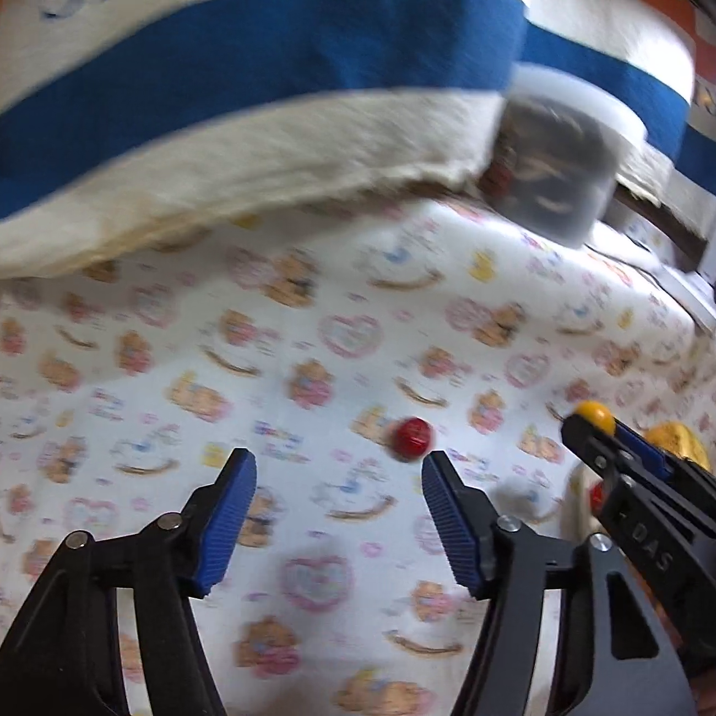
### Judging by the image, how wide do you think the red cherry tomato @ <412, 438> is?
2.4 centimetres

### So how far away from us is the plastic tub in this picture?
12.7 centimetres

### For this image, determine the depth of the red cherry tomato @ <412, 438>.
20.5 centimetres

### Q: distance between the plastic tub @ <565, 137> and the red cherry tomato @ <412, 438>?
21.2 centimetres

